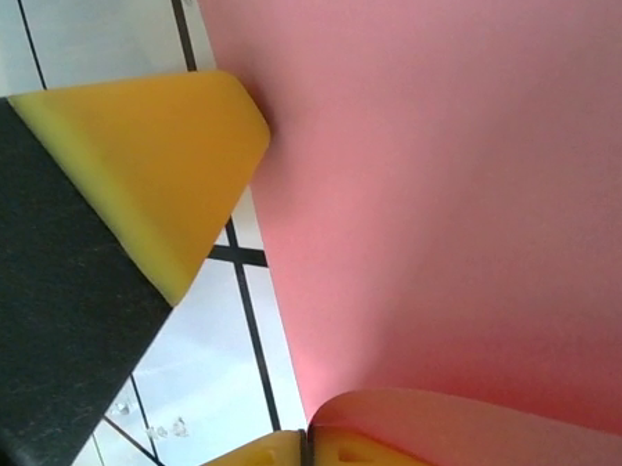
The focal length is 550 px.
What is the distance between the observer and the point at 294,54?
0.093 meters

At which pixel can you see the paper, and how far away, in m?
(491, 170), 0.072 m

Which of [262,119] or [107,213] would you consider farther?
[262,119]

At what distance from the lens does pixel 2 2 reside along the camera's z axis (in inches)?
7.73

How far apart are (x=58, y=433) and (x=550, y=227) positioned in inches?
2.78

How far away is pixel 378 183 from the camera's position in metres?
0.087

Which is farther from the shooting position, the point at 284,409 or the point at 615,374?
the point at 284,409

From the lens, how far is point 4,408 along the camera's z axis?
0.069 meters

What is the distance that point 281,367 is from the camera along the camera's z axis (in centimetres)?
12.6

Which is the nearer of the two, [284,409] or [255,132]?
[255,132]

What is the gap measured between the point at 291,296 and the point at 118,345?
0.147 feet

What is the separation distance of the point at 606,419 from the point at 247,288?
0.258ft

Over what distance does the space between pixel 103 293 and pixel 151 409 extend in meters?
0.151

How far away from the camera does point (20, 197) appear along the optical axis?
69 millimetres

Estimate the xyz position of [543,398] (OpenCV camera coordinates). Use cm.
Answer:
(3.2, 2.3, 7.6)

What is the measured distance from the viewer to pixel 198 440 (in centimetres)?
17.9

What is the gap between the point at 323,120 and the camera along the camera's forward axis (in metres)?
0.092

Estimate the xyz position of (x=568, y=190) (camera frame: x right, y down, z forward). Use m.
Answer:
(0.030, -0.005, 0.065)
